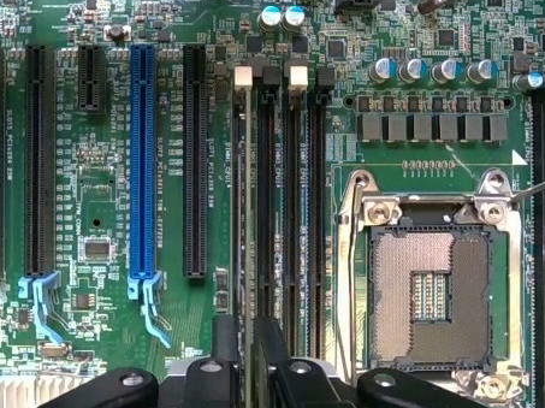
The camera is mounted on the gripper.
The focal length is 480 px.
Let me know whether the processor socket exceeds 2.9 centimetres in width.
Yes

